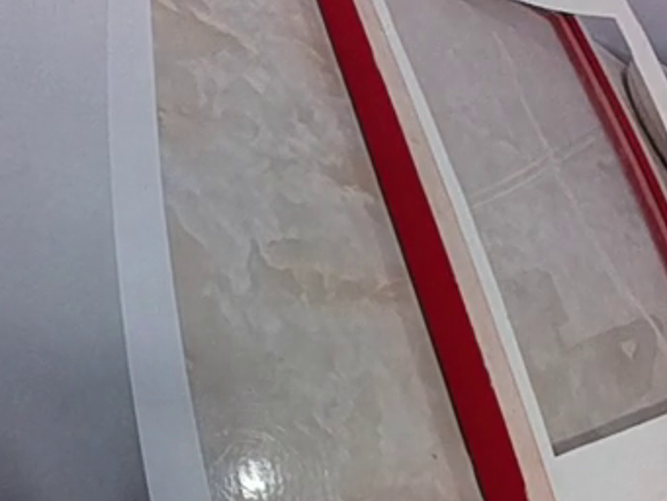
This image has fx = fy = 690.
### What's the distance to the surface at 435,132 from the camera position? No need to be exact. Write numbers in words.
Thirty-four centimetres.

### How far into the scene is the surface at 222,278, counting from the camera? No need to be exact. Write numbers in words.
Twenty-one centimetres.

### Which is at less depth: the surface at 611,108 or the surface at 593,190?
The surface at 593,190.

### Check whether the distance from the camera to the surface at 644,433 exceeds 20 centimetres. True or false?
True.

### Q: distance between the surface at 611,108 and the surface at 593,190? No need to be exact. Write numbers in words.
Fourteen centimetres.

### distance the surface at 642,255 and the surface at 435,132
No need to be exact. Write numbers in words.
Twenty-two centimetres.

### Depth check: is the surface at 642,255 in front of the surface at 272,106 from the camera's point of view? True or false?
False.

